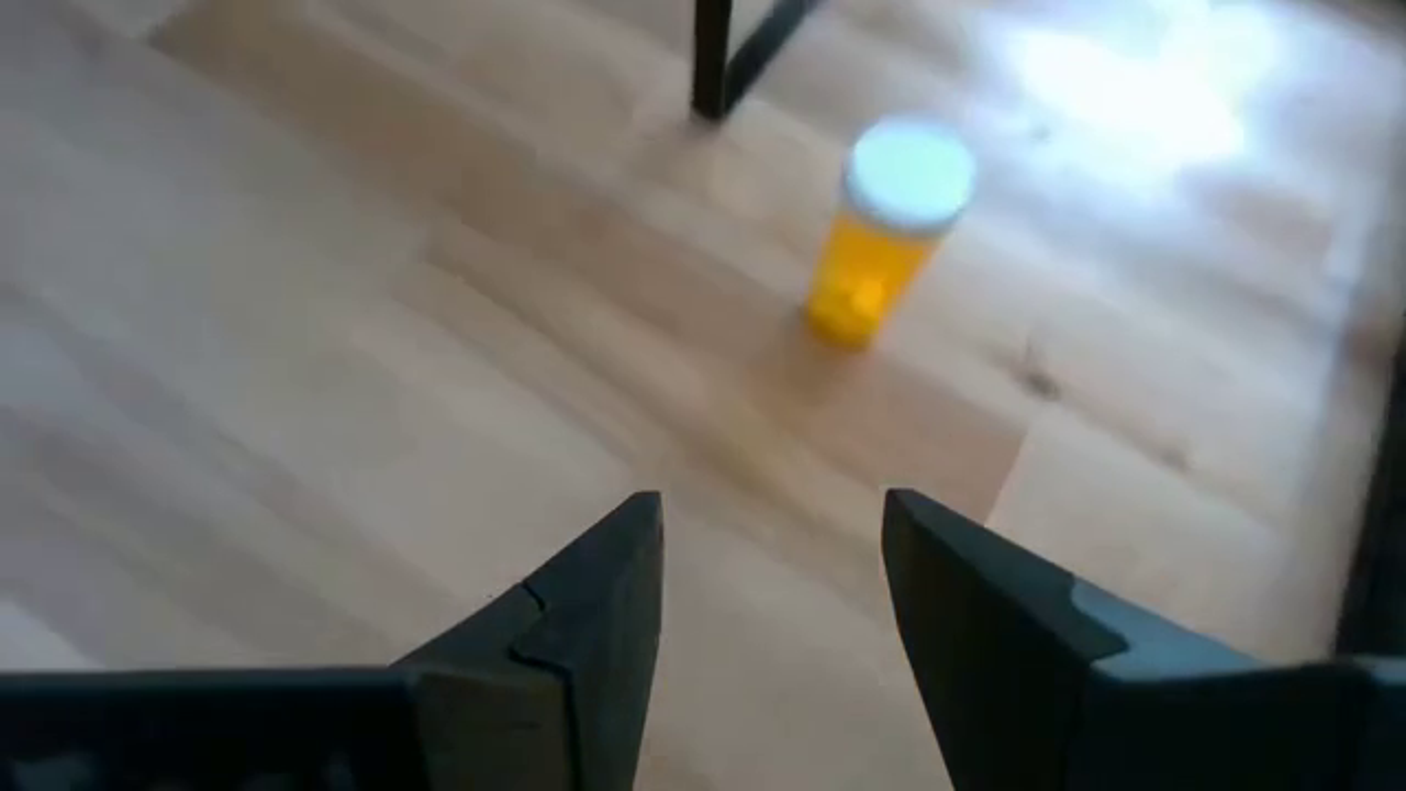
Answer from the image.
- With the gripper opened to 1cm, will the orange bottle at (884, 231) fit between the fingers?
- Nope
